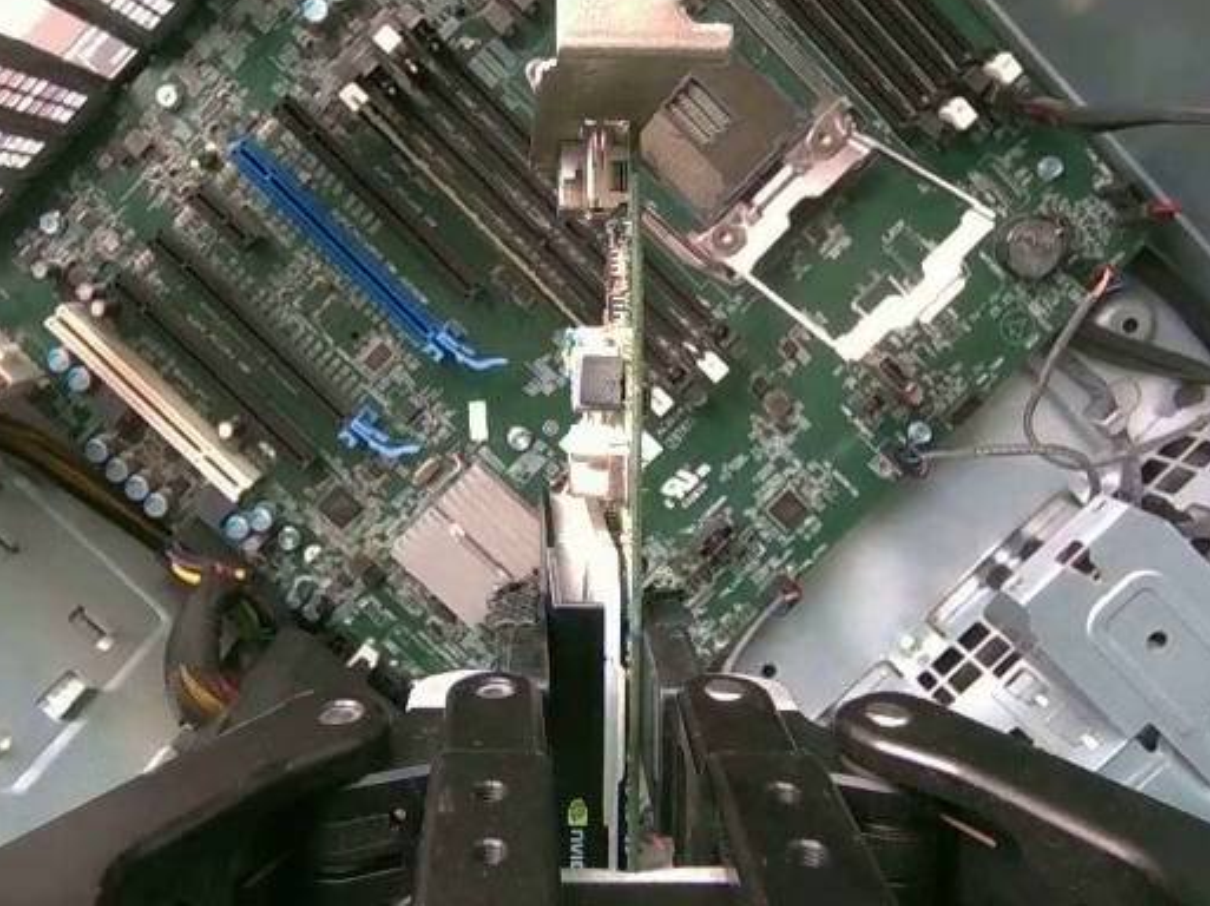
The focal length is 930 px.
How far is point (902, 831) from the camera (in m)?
0.101
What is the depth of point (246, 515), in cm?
32.1
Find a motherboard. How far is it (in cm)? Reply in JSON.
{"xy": [296, 298], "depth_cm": 31.8}
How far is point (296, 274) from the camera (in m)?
0.317
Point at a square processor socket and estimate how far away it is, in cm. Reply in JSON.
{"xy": [720, 128], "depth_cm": 31.3}
